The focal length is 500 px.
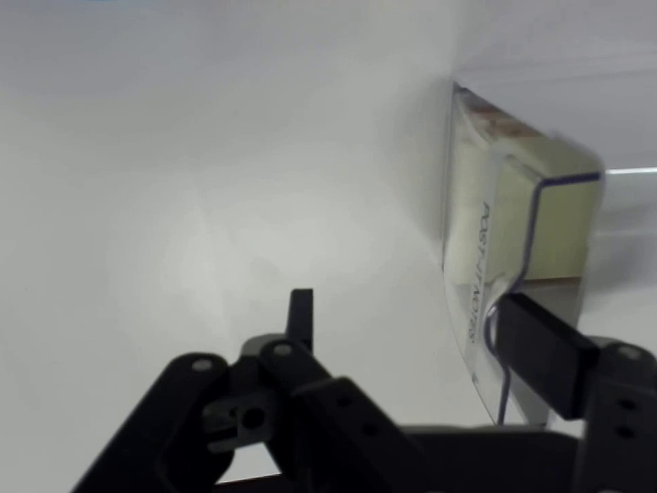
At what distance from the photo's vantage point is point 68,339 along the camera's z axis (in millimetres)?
308

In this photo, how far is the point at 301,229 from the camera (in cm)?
28.6

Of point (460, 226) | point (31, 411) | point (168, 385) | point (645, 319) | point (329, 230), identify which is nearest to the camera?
point (168, 385)

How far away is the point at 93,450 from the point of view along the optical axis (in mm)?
361

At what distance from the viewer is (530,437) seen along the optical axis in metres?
0.095

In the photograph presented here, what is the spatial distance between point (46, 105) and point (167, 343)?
15.6 centimetres

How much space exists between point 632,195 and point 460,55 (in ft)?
0.442

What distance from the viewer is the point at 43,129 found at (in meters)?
0.242

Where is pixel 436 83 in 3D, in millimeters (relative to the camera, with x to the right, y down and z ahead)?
(54, -81, 252)

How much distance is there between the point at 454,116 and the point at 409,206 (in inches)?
2.17

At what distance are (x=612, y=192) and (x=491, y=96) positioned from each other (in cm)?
9.6

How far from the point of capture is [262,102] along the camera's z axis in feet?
0.811

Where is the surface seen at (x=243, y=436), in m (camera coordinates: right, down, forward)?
(-0.020, 0.044, 0.116)

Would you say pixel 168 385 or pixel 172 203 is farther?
pixel 172 203

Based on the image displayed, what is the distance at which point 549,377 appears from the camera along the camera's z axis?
133mm

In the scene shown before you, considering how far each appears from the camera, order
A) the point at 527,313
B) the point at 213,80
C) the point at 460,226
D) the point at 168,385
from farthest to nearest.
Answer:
the point at 460,226 > the point at 213,80 > the point at 527,313 > the point at 168,385

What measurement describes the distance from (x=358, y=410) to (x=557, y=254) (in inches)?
3.94

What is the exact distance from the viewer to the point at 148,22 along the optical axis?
22.4 cm

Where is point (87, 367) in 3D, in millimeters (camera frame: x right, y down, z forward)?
(-156, 78, 321)

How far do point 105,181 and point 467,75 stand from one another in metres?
0.192

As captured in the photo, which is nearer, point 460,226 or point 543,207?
point 543,207

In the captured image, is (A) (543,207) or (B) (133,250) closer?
(A) (543,207)

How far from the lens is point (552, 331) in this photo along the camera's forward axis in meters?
0.133
